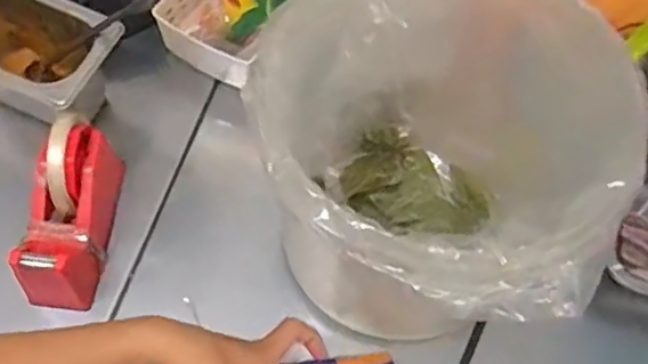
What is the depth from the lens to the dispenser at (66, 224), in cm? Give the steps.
Opposite edges: (94, 126), (40, 307)
Real size across the view: about 17.8 cm
Size in the image = sqrt((94 - 40)^2 + (307 - 126)^2) = 189 px
Focal length: about 690 px
Distance from the camera = focal length * real size / size in the image = 690 * 17.8 / 189 = 65.0 cm
